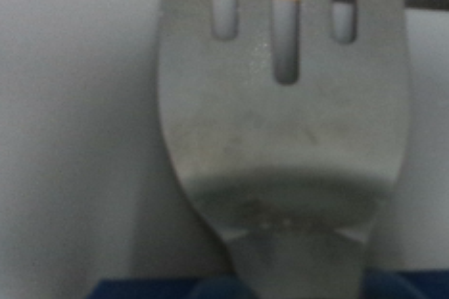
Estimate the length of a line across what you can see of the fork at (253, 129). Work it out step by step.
Real size ≈ 4.0 cm
Opposite edges: (164, 129), (407, 129)
Size in the image = 407 - 164 = 243 px
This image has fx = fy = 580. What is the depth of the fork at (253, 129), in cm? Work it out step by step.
Depth = focal length · real size / size in the image = 580 · 4.0 / 243 = 9.5 cm
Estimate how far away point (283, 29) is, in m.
0.103
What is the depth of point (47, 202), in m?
0.090
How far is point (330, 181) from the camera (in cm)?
9.5
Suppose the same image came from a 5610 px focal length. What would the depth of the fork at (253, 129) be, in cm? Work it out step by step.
Depth = focal length · real size / size in the image = 5610 · 4.0 / 243 = 92.3 cm
